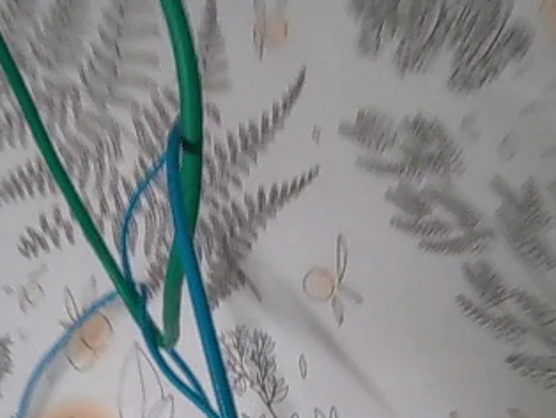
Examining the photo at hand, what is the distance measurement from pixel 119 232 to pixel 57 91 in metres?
0.052

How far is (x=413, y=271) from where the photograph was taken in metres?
0.174

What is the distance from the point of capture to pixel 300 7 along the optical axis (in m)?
0.199

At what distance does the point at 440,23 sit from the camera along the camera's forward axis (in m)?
0.187

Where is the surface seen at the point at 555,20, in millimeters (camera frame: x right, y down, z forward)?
(69, -46, 178)

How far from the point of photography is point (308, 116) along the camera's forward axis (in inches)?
7.54

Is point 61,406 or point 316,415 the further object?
point 61,406

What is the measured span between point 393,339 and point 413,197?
0.036 metres

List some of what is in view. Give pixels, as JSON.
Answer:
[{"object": "blue cable", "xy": [218, 360]}]

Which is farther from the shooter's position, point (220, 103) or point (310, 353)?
point (220, 103)

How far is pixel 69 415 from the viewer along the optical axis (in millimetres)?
192

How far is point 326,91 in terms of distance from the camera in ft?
0.628

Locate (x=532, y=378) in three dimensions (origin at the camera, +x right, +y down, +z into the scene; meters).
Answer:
(0.059, 0.040, 0.161)

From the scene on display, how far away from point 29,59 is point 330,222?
0.114 meters

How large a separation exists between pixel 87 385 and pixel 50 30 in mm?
113

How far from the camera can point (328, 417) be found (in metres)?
0.172

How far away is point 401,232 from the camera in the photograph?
0.177m
